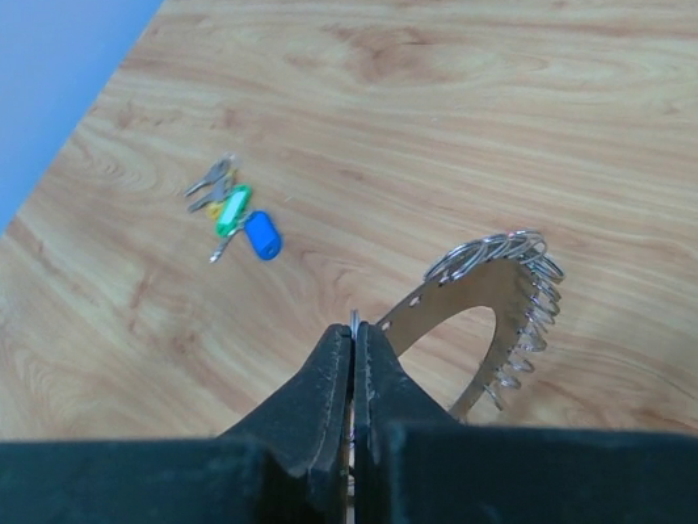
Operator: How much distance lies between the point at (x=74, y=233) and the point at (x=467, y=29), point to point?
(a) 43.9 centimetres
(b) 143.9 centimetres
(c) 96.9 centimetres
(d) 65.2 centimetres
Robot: a
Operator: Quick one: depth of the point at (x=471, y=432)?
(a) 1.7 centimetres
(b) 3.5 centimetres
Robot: b
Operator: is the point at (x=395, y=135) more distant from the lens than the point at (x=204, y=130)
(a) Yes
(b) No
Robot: b
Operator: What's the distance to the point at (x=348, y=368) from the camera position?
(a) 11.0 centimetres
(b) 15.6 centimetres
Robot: a
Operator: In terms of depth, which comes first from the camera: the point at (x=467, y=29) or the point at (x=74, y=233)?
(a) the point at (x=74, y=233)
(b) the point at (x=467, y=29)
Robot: b
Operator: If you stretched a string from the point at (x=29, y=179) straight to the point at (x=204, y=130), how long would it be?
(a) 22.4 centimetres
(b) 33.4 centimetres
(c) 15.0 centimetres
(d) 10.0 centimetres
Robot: b
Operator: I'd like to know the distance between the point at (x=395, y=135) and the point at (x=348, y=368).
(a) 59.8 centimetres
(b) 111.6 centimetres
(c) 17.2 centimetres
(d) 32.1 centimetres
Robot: d
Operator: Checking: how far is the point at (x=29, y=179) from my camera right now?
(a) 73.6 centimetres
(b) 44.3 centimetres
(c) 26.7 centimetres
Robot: a
